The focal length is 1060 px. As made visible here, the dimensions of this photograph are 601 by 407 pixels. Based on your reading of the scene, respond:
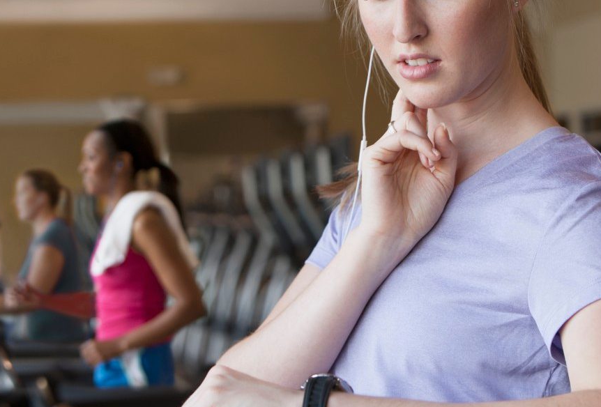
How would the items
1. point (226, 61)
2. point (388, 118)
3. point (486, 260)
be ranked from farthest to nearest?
point (226, 61)
point (388, 118)
point (486, 260)

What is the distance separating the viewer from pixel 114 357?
171 cm

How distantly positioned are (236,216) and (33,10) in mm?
1919

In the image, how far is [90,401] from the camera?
210cm

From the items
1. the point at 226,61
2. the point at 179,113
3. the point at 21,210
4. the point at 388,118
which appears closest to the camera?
the point at 388,118

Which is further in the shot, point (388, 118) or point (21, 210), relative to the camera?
point (21, 210)

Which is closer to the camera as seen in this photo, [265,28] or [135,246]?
[135,246]

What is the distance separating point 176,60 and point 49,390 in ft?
28.9

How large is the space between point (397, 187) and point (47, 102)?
1.34 m

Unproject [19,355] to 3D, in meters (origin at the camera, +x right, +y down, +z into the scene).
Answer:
(-0.53, 0.29, 2.02)

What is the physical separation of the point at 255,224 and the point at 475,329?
6.17 metres

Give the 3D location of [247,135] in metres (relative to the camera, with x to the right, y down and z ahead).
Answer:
(-0.56, -0.71, 11.11)

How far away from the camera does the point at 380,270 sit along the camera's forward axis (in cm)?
83

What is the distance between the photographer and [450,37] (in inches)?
31.0

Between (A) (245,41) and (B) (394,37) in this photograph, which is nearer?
(B) (394,37)

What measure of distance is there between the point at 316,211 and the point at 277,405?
4.41 m

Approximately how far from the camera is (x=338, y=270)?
846mm

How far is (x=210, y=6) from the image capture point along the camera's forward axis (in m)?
10.8

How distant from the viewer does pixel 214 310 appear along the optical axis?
252 inches

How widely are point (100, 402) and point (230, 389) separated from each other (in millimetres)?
1404

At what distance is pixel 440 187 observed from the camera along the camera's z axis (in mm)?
824

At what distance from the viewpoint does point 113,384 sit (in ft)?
6.12

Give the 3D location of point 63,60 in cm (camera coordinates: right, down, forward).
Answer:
(-152, -92, 688)
